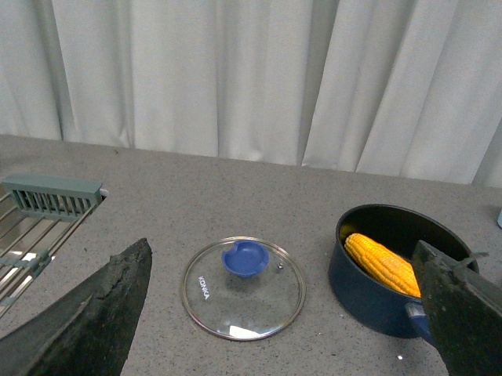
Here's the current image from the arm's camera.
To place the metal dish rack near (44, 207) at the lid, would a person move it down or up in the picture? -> down
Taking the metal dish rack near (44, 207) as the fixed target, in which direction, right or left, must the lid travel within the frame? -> left
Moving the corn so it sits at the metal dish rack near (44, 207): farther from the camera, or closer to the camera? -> farther
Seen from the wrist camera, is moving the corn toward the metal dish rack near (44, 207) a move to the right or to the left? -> left
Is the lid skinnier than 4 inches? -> nope
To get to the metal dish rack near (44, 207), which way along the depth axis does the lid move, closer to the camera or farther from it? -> farther
